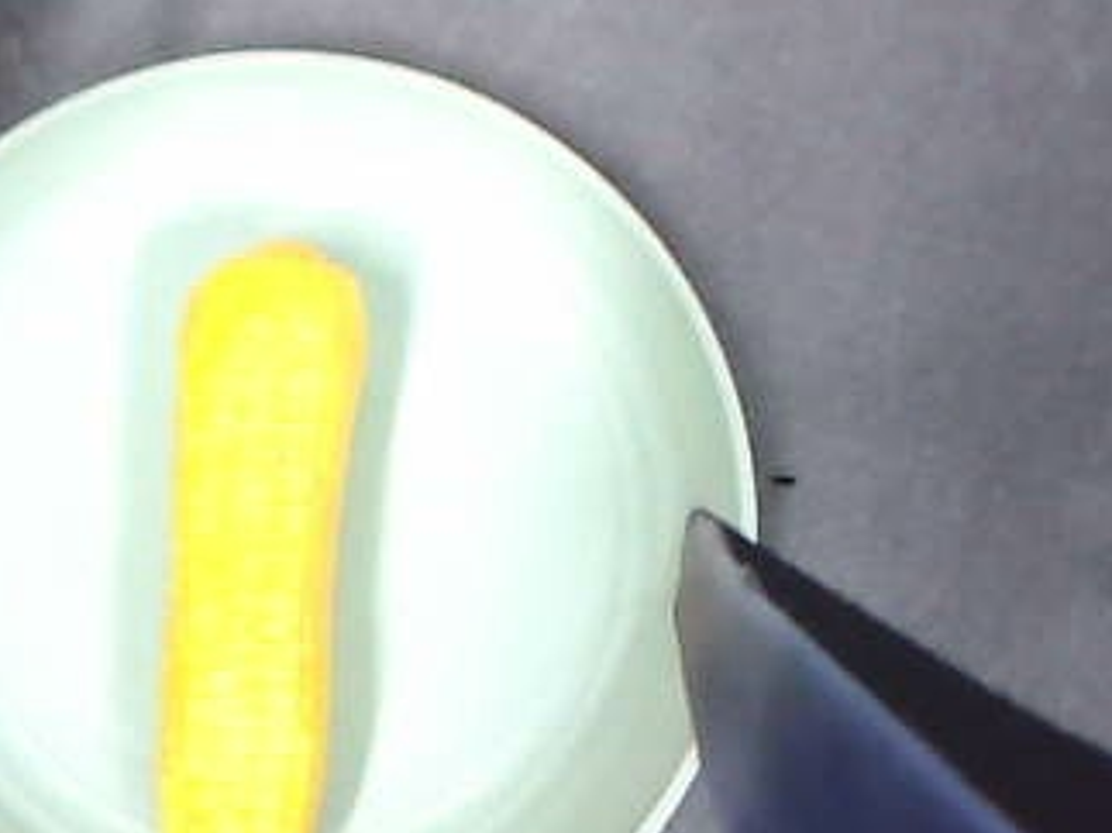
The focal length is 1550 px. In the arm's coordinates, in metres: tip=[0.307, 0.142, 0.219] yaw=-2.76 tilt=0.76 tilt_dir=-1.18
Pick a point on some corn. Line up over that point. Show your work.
Corn: pixel (273, 352)
Where the gripper would land: (324, 740)
Offset right in the image ≈ -0.011 m
Offset up in the image ≈ 0.074 m
Image right, in the arm's axes = (cos(yaw), sin(yaw)) = (cos(-2.76), sin(-2.76)) = (-0.928, -0.372)
Image up, in the arm's axes = (-sin(yaw), cos(yaw)) = (0.372, -0.928)
Move = offset right × image right + offset up × image up = -0.011 × (-0.928, -0.372) + 0.074 × (0.372, -0.928) = (0.038, -0.065) m
New position = tip + move = (0.307, 0.142) + (0.038, -0.065) = (0.345, 0.077) m
Distance to move = √(0.038² + (-0.065)²) = 0.075 m
Lined up before the move (within 0.02 m)? 0.075 ≥ 0.02, so no
